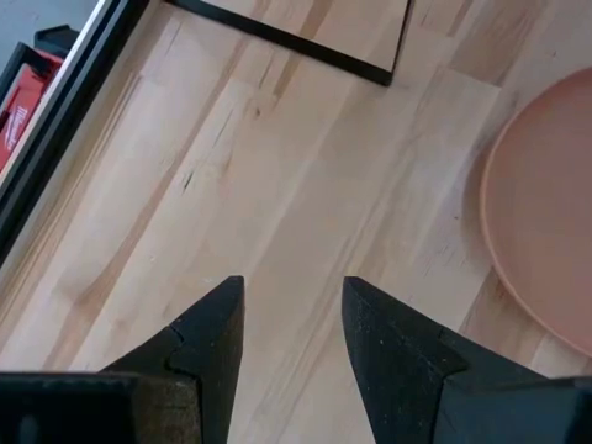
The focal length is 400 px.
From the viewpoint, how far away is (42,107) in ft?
0.972

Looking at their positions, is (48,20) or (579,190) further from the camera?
(48,20)

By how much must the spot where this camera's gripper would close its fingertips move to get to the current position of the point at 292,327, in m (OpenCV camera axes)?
(-0.003, 0.052, 0.162)

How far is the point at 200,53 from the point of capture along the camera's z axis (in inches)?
12.12

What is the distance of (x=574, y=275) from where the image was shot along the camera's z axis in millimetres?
261

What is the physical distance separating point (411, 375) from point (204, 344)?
0.036 metres

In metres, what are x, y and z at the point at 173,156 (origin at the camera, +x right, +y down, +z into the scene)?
(-0.094, -0.050, 0.298)

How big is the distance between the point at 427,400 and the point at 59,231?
12.29 inches

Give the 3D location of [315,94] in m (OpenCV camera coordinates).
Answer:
(0.013, -0.093, 0.294)

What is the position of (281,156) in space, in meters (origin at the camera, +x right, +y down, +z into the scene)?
(-0.011, -0.048, 0.290)

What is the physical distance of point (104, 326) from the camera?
0.933ft

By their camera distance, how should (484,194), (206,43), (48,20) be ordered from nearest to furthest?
(484,194) → (206,43) → (48,20)

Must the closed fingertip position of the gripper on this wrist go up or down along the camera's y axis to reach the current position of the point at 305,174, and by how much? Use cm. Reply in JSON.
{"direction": "up", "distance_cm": 5.4}

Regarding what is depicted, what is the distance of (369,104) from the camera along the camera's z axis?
28.9 cm

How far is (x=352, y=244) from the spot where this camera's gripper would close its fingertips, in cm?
17.1

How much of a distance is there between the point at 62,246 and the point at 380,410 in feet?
0.962

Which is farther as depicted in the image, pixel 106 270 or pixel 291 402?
pixel 106 270

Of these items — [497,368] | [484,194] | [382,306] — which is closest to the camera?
[497,368]

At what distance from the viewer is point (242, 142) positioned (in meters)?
0.294

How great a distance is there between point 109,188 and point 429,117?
9.52 inches

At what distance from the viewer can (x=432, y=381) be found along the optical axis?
6.4 cm

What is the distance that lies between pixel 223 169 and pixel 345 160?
8.9 centimetres

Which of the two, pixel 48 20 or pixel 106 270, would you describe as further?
pixel 48 20

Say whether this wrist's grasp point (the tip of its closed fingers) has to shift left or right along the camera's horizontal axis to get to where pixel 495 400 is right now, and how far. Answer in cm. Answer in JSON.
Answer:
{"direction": "right", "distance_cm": 2.4}

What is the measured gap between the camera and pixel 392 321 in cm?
7.8

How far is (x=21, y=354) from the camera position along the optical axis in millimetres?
287

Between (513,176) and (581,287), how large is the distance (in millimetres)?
79
